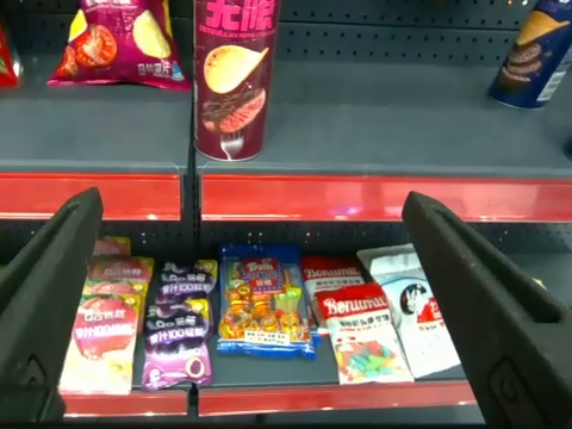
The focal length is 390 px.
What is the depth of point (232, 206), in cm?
33.4
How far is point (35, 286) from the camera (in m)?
0.084
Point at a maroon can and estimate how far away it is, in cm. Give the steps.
Position in the image: (236, 78)
Endpoints: (196, 80), (269, 80)
Size in pixels = 269 - 196 = 73 px
Actual size ~ 6.0 cm
Distance = focal length * actual size / size in pixels = 390 * 6.0 / 73 = 32.1 cm
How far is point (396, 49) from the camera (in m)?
0.567
